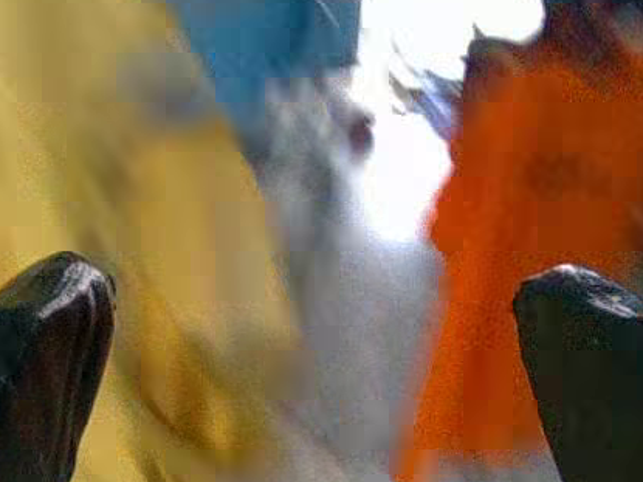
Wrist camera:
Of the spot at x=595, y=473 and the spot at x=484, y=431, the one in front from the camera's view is the spot at x=595, y=473.
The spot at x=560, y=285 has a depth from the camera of 9.4 cm.
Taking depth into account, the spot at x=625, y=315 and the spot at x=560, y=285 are 1.4 cm apart.
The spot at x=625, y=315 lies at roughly 8.2 cm from the camera.
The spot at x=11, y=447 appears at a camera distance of 6.2 cm.
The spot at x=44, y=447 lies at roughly 7.1 cm from the camera.
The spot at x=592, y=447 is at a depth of 8.2 cm.
